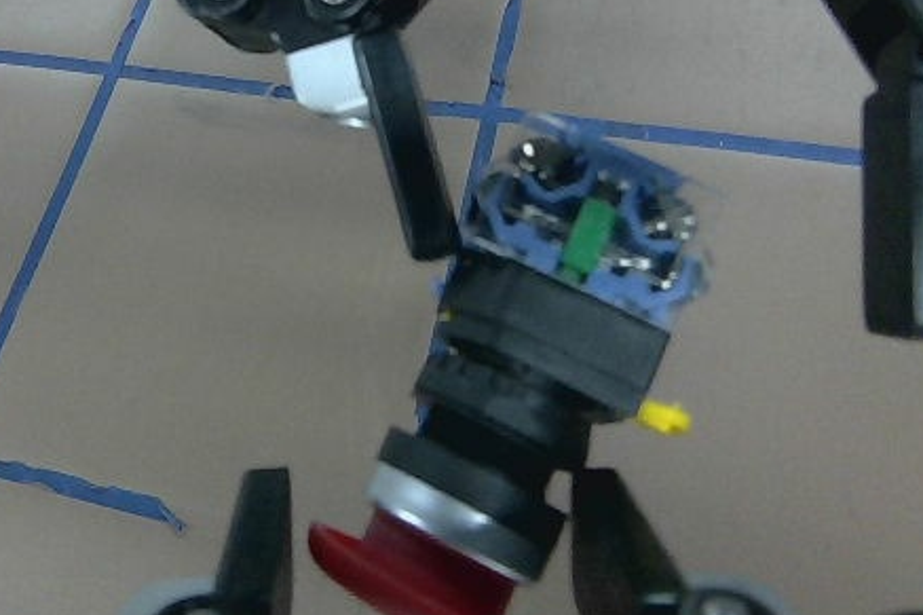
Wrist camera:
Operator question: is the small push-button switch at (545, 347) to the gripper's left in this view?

no

